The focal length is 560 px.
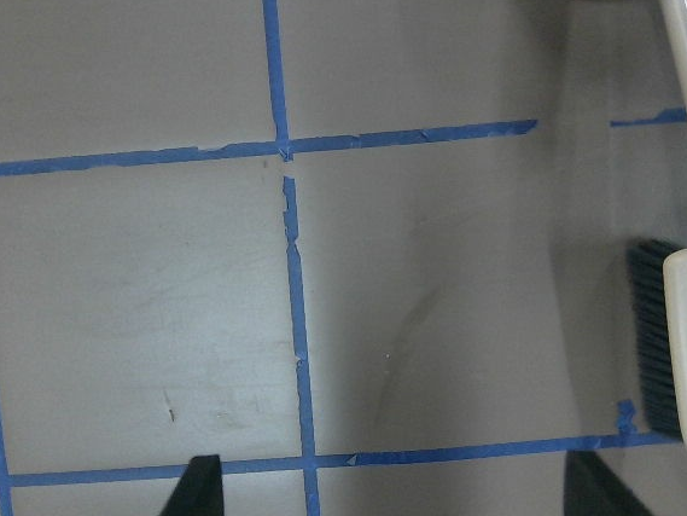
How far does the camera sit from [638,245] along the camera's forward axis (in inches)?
16.15

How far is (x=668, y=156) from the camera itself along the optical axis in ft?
1.329

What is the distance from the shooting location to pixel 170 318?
16.58 inches

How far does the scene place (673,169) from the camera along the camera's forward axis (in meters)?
0.406

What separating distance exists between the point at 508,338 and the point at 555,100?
0.578ft

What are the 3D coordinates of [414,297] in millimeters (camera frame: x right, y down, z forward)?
(53, 30, 416)

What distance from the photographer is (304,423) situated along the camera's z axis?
0.425 meters

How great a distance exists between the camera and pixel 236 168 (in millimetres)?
412

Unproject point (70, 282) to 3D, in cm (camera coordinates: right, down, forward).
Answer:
(-20.4, 1.8, 42.0)

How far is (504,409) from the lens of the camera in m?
0.420

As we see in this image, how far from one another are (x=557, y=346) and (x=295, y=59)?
0.936 feet

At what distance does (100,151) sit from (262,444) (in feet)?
0.818

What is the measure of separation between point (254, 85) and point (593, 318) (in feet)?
0.992

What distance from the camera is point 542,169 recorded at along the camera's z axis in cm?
40.8

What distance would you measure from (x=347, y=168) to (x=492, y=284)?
0.450 feet

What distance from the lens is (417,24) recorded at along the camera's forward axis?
40.2cm

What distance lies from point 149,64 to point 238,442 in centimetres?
28.8

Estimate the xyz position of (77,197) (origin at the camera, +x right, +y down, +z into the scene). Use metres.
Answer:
(-0.196, -0.045, 0.416)
